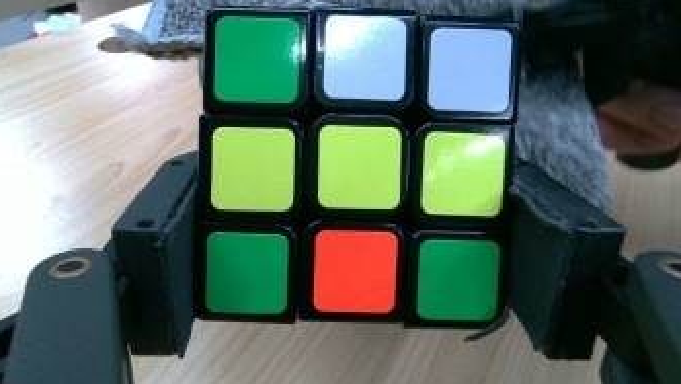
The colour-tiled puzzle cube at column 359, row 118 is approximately 5.8 centimeters in width.
